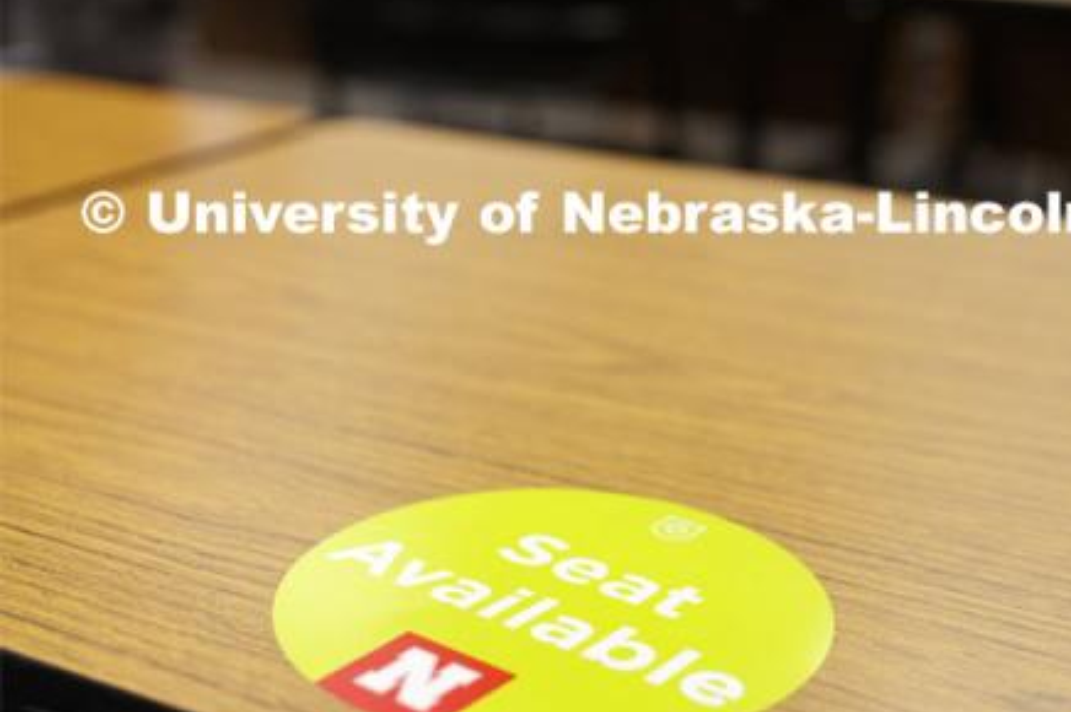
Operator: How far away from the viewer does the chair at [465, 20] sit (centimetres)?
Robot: Its depth is about 380 centimeters.
